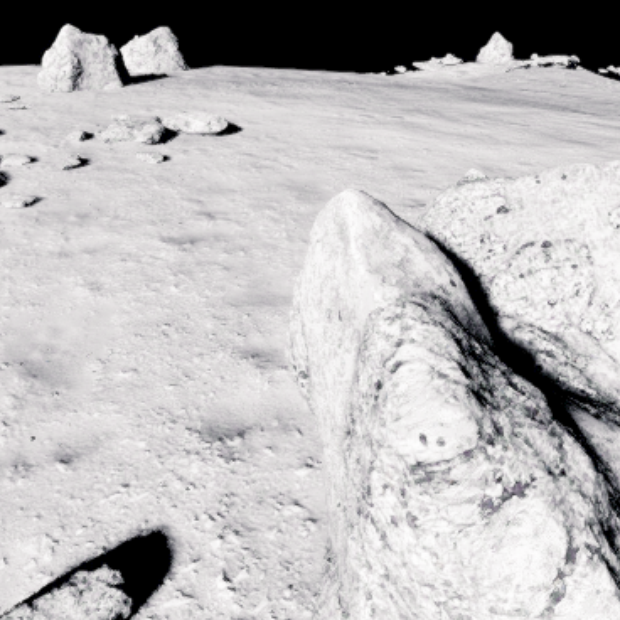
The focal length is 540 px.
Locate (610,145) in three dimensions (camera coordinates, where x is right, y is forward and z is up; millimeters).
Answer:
(7746, 13579, 4267)

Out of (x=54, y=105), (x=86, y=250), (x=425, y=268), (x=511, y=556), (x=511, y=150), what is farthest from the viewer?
(x=54, y=105)

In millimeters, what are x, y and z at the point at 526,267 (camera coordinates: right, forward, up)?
(2144, 5303, 441)

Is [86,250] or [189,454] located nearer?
[189,454]

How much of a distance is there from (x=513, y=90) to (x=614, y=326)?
903 inches

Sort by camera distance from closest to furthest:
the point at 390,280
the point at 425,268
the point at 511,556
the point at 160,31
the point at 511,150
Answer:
1. the point at 511,556
2. the point at 390,280
3. the point at 425,268
4. the point at 511,150
5. the point at 160,31

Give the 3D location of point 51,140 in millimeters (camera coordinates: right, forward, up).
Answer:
(-6747, 13874, 4455)

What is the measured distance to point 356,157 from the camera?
12307 millimetres

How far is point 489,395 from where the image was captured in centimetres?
267

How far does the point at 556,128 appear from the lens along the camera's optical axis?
1537 centimetres

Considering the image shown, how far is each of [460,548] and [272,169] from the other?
10.2 m

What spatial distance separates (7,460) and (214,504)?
1.99 metres

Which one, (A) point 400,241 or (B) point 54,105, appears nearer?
(A) point 400,241

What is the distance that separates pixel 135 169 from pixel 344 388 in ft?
32.8

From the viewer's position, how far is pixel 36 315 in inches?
270

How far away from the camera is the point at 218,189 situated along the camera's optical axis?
414 inches

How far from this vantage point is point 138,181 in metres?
11.0

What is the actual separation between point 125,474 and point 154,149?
10.1 metres

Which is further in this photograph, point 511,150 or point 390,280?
point 511,150

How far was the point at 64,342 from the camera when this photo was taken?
20.9 ft

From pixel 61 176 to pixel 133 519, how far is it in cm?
919

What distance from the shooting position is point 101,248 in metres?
8.40

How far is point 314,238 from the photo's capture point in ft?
11.6
